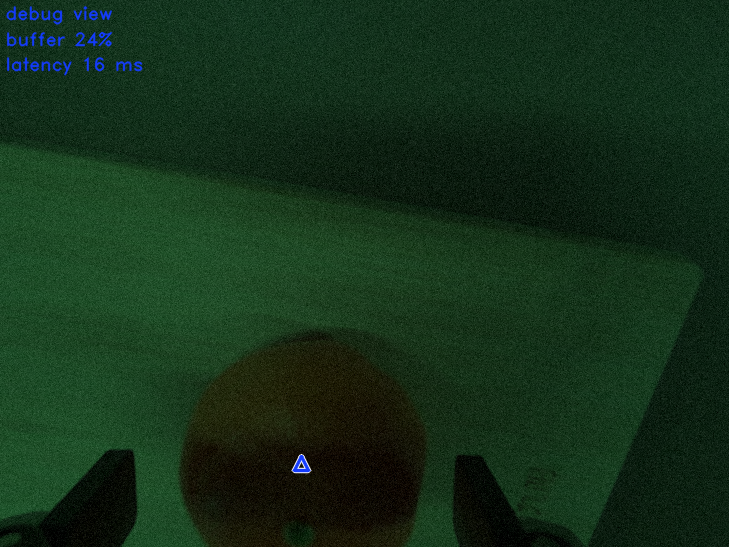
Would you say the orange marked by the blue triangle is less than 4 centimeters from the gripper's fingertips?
yes

